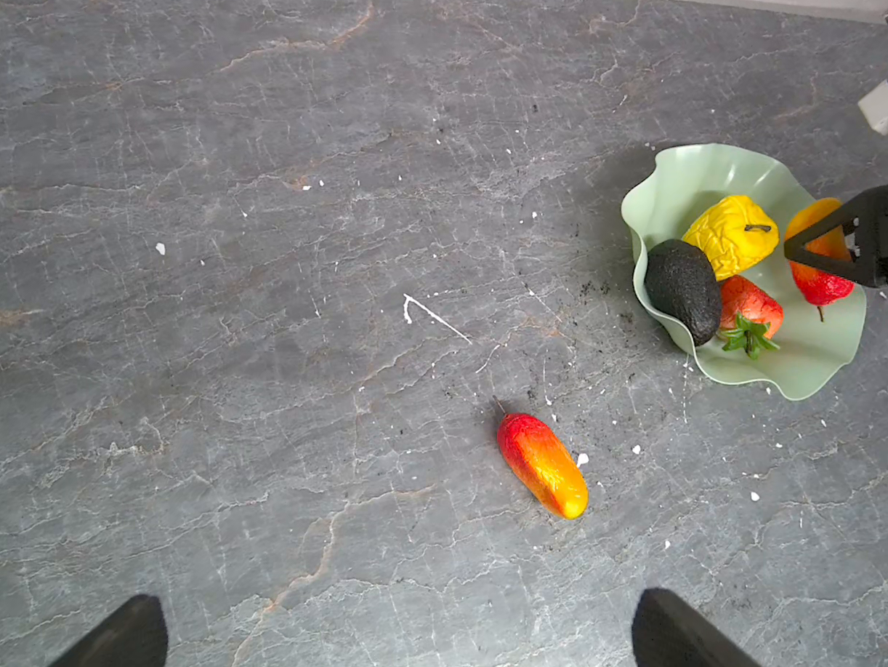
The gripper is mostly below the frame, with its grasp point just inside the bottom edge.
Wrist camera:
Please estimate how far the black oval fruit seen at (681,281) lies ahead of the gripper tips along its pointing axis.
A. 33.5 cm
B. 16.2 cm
A
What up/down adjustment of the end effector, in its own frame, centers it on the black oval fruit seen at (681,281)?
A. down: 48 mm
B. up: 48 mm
A
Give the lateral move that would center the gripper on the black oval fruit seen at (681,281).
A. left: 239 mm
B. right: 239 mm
B
